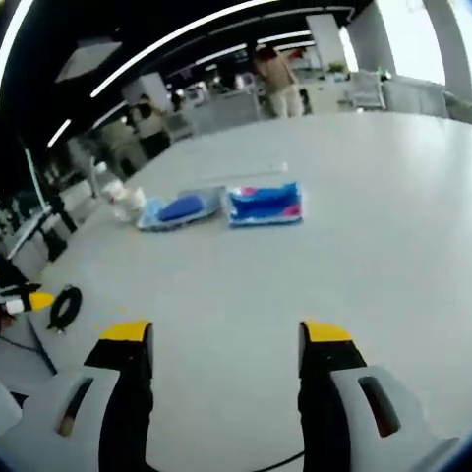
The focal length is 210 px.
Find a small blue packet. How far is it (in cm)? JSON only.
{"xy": [264, 203], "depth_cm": 35.5}
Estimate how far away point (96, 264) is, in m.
0.432
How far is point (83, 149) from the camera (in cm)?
403.9
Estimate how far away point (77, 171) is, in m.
4.139
